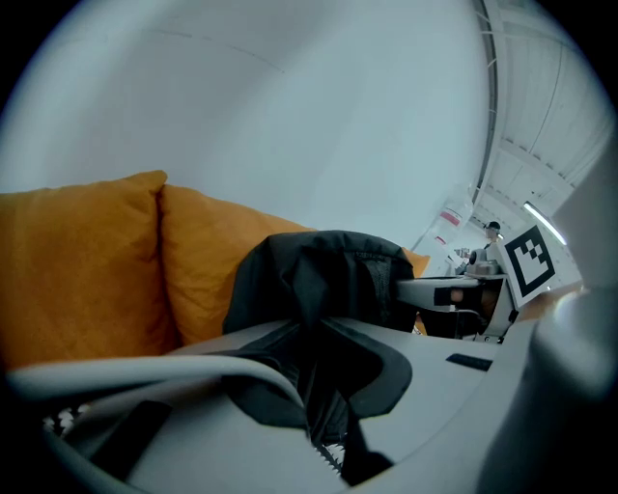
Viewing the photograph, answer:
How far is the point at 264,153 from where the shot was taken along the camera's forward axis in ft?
0.839

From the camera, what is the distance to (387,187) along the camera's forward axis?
1.597 ft

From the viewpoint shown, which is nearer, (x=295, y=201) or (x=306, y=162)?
(x=306, y=162)

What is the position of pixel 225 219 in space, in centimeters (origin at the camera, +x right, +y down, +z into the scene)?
(-9.9, -3.1, 15.4)

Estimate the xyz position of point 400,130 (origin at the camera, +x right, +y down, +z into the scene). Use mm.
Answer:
(285, -370, 348)

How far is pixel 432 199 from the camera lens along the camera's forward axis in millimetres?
803

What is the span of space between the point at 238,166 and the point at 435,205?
4.361 ft

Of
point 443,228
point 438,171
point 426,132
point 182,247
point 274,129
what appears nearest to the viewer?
point 182,247

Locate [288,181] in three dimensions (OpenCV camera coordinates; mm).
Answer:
(-52, -149, 318)

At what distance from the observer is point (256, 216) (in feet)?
0.586

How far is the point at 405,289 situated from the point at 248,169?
1.091 feet

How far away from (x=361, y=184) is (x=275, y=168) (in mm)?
269

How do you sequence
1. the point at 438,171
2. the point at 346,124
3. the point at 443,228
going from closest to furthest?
the point at 346,124 < the point at 438,171 < the point at 443,228

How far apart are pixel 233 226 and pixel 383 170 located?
1.592 ft

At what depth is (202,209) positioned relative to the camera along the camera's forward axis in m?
0.142

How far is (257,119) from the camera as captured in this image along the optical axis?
206 millimetres

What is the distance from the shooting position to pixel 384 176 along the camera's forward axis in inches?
17.45

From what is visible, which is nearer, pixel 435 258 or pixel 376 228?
pixel 376 228

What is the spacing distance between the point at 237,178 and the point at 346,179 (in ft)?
0.925

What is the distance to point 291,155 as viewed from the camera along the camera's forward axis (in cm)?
28.2

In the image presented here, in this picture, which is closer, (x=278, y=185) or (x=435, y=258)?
(x=278, y=185)

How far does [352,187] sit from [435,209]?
1.044 meters

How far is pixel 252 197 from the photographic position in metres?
0.301
